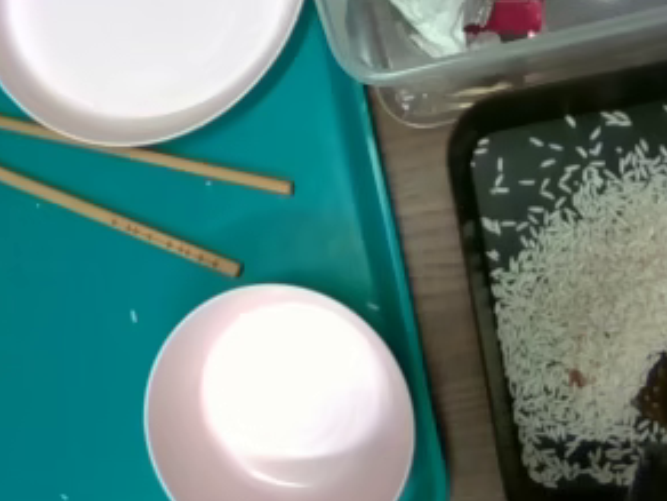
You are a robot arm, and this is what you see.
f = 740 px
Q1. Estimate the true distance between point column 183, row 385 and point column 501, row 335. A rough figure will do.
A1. 15 centimetres.

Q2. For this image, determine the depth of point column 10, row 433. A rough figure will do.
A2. 40 centimetres.

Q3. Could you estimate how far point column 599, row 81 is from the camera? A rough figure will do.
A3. 33 centimetres.

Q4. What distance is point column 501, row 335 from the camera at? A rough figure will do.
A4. 35 centimetres.

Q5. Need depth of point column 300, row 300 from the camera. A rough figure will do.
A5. 33 centimetres.

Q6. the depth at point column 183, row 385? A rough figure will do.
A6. 34 centimetres.

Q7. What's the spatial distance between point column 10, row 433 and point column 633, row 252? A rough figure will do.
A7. 33 centimetres.

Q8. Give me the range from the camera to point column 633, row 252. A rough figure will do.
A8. 33 centimetres.

